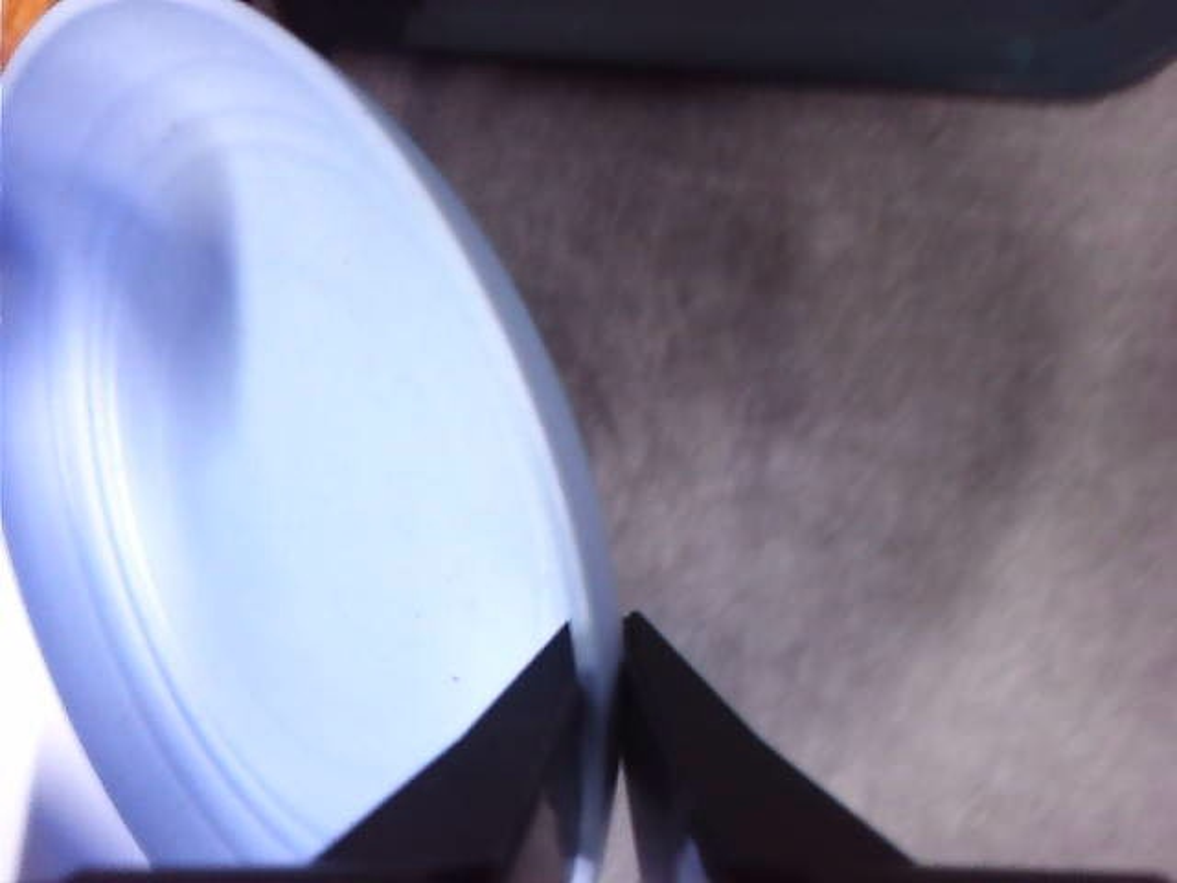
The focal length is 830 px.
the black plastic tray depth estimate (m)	0.16
